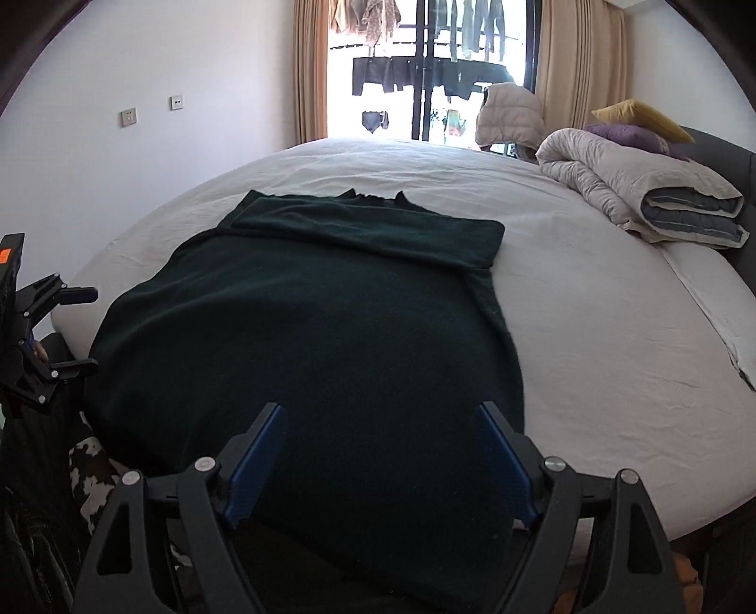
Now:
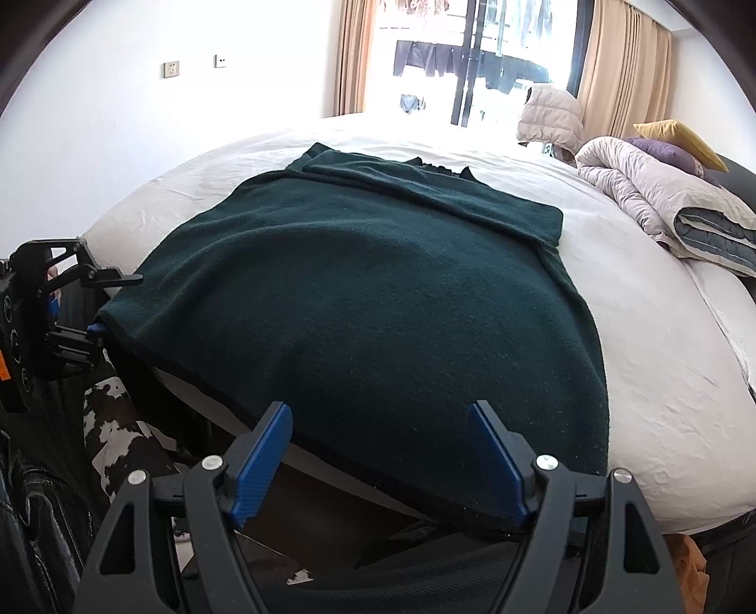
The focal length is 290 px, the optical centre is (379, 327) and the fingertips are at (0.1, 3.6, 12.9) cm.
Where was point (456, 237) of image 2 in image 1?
[365, 282]
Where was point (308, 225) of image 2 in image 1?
[218, 295]
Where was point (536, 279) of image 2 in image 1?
[453, 316]
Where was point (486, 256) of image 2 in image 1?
[396, 299]
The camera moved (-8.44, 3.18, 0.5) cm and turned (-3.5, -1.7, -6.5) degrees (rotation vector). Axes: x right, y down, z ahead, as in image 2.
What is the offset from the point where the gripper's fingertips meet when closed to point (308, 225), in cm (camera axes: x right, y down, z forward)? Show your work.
Same point in image 1: (218, 295)
Lens distortion: too large to triangulate
Depth by eye ≈ 26.1 cm
Right of the camera ≈ -6.8 cm
Down from the camera ≈ -9.9 cm
From the fingertips = (right, down, depth) − fingertips = (-6.8, -9.9, 26.1) − (0.1, 3.6, 12.9) = (-6.9, -13.5, 13.2) cm
Between the fingers? no
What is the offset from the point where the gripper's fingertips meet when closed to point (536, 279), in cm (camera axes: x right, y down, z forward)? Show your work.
Same point in image 1: (453, 316)
Lens distortion: too large to triangulate
Depth by eye ≈ 27.3 cm
Right of the camera ≈ 16.8 cm
Down from the camera ≈ -5.1 cm
From the fingertips = (right, down, depth) − fingertips = (16.8, -5.1, 27.3) − (0.1, 3.6, 12.9) = (16.7, -8.7, 14.4) cm
Between the fingers? no
